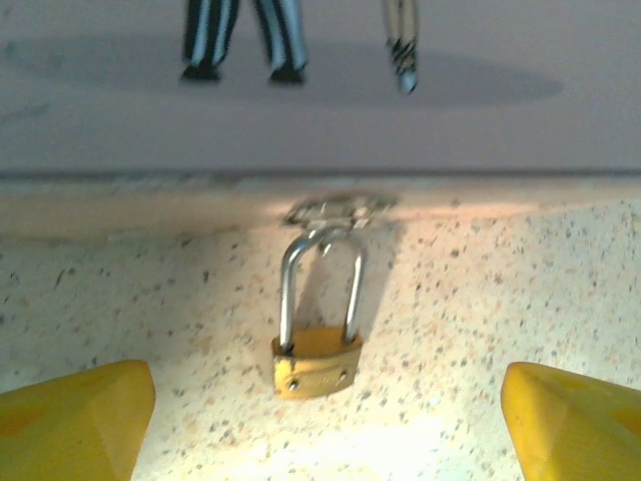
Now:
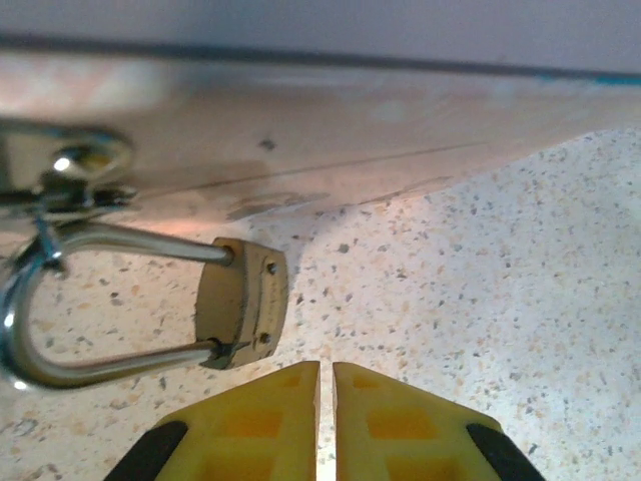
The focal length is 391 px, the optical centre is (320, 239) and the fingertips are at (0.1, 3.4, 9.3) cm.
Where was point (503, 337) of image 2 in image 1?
[580, 344]
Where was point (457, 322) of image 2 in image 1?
[540, 324]
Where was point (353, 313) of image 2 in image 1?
[456, 302]
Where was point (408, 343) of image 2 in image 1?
[497, 333]
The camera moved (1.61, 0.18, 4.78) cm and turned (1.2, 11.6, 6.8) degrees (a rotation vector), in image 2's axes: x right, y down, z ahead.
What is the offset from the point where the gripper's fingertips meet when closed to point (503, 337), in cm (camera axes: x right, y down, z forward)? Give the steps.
In image 1: (580, 344)
Lens distortion: small
Without the rotation = (580, 344) rotated by (-1.2, -11.6, -6.8) degrees = (489, 317)
Shift in y = 317 - 337 = -20 px
Pixels from centre = 317 - 239 = 78 px
Depth = (focal length * move down - pixels from centre * move ahead) / shift = (391 * 0.18 - 78 * 4.78) / (-20) = (70.38 - 372.84) / (-20) = -302.46 / (-20) = 15.1 cm
Right of the camera = (x - centre x) * depth / focal length = (503 - 320) * 15.1 / 391 = 7.1 cm
Down from the camera = (y - centre y) * depth / focal length = (337 - 239) * 15.1 / 391 = 3.8 cm
From the fingertips = (right, down, depth) - fingertips = (7.1, 3.8, 15.1) - (0.1, 3.4, 9.3) = (7.0, 0.4, 5.8) cm
If I closed now, would that point be between the fingertips? no
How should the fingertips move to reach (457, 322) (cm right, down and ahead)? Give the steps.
In image 1: (540, 324)
Lens distortion: small
Without the rotation = (540, 324) rotated by (-1.2, -11.6, -6.8) degrees = (454, 305)
Shift in y = 305 - 322 = -17 px
Pixels from centre = 305 - 239 = 66 px
Depth = (focal length * move down - pixels from centre * move ahead) / shift = (391 * 0.18 - 66 * 4.78) / (-17) = (70.38 - 315.48) / (-17) = -245.1 / (-17) = 14.4 cm
Right of the camera = (x - centre x) * depth / focal length = (457 - 320) * 14.4 / 391 = 5.0 cm
Down from the camera = (y - centre y) * depth / focal length = (322 - 239) * 14.4 / 391 = 3.1 cm
From the fingertips = (right, down, depth) - fingertips = (5.0, 3.1, 14.4) - (0.1, 3.4, 9.3) = (4.9, -0.3, 5.1) cm
If I closed now, would that point be between the fingertips? no
